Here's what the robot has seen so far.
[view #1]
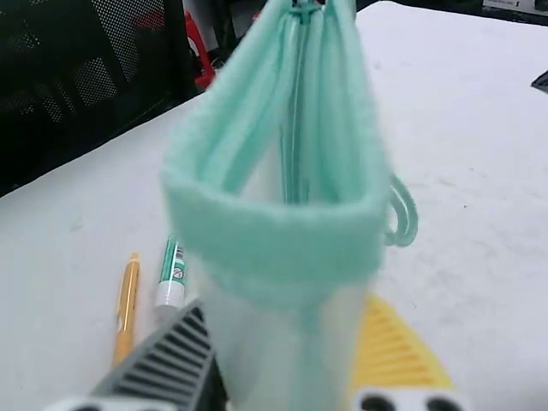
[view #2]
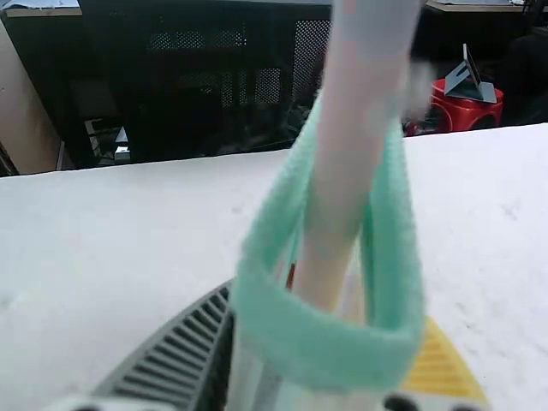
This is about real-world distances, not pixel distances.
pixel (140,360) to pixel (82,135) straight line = 147 centimetres
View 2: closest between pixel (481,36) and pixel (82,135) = pixel (82,135)
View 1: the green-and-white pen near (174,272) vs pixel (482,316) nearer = pixel (482,316)
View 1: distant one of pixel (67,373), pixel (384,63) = pixel (384,63)
